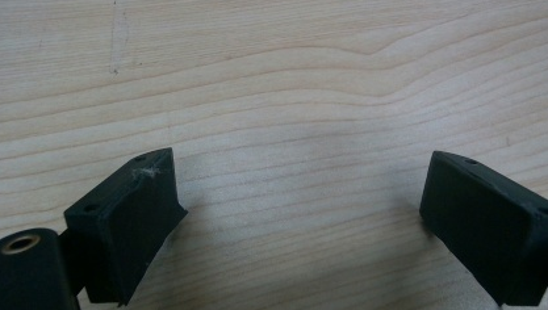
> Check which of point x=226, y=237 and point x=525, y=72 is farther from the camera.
point x=525, y=72
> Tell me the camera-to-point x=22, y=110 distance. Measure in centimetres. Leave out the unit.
12.8
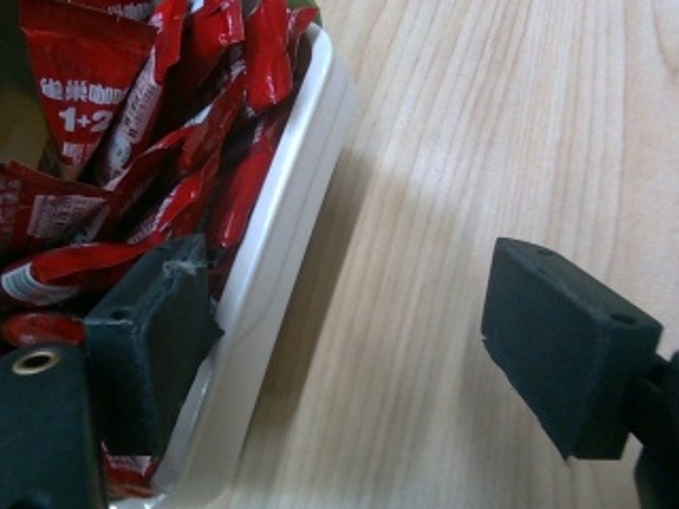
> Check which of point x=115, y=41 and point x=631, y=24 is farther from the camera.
point x=631, y=24
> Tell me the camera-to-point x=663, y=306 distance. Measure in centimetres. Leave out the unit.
12.0
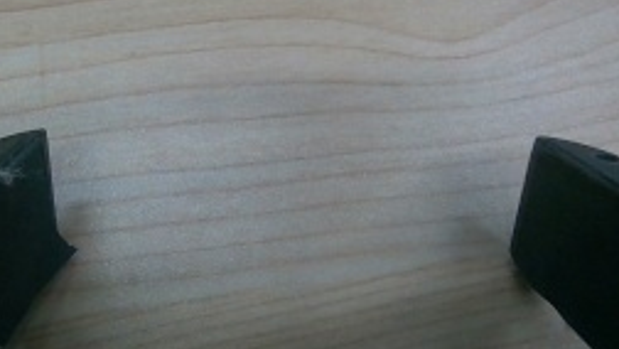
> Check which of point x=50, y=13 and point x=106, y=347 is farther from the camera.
point x=50, y=13
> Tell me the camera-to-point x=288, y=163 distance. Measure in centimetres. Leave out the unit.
11.0
